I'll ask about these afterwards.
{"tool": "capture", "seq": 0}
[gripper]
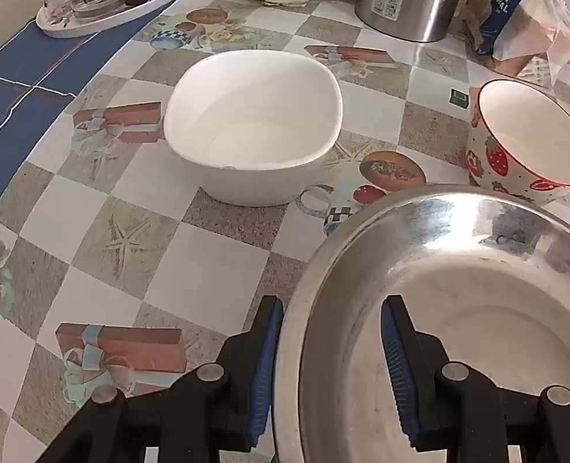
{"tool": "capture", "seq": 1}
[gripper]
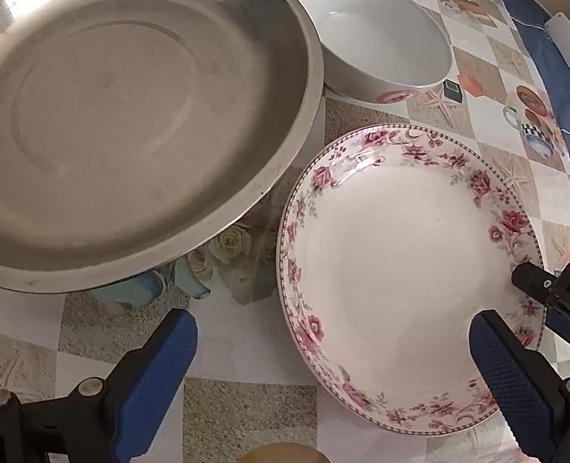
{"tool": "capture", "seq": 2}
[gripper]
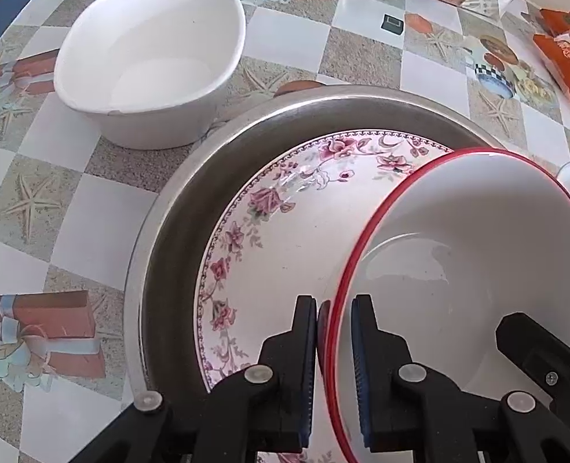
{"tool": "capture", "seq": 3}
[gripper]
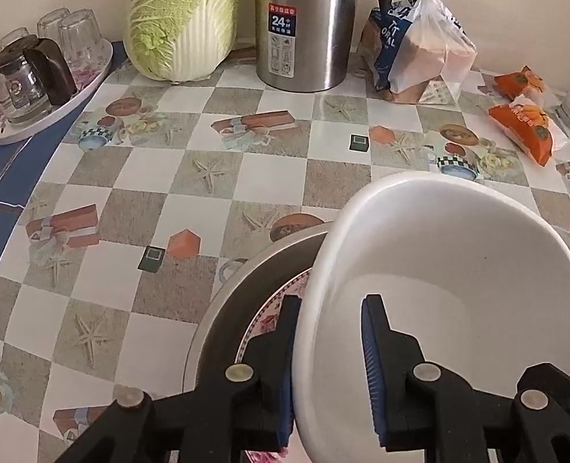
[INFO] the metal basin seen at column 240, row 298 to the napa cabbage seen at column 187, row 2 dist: 32.2 cm
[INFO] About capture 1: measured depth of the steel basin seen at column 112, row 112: 16.4 cm
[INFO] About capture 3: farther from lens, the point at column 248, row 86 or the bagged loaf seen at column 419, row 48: the point at column 248, row 86
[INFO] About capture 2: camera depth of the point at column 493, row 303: 14.3 cm
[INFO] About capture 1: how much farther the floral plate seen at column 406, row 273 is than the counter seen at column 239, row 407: 3.6 cm
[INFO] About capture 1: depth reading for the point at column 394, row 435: 16.6 cm
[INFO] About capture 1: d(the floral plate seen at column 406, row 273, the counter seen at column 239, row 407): 11.7 cm
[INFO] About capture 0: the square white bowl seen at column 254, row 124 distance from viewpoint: 28.2 cm
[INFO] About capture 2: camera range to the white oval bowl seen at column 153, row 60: 23.4 cm
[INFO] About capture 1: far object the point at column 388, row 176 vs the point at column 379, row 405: the point at column 388, row 176
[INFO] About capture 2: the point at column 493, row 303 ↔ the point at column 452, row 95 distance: 19.9 cm
